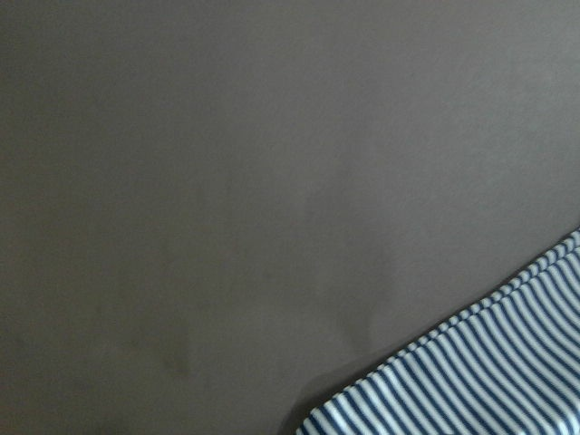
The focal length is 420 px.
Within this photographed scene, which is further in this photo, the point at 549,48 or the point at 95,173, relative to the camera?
the point at 549,48

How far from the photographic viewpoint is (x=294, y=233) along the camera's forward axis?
187mm

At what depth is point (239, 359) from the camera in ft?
0.596

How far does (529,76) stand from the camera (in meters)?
0.205

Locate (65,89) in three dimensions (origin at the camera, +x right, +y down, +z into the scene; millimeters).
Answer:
(-95, -55, 178)

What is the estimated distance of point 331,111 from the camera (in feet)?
0.629

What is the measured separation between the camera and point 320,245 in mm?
188

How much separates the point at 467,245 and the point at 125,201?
0.155 m

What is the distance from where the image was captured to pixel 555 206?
0.667ft

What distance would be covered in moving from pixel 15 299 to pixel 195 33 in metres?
0.135

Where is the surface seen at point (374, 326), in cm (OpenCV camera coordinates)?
(3.8, 4.8, 18.9)

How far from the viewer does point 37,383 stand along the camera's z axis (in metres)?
0.171

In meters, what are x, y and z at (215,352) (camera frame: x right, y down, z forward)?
(-0.032, 0.057, 0.181)

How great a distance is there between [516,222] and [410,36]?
101 millimetres

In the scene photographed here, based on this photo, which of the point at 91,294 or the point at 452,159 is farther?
the point at 452,159

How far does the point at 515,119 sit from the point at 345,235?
10.1cm

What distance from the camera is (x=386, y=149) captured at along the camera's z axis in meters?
0.194

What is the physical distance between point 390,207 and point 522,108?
0.083 metres

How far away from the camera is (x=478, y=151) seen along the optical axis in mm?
200

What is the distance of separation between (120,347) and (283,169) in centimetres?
10.2

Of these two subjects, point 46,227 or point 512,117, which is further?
point 512,117
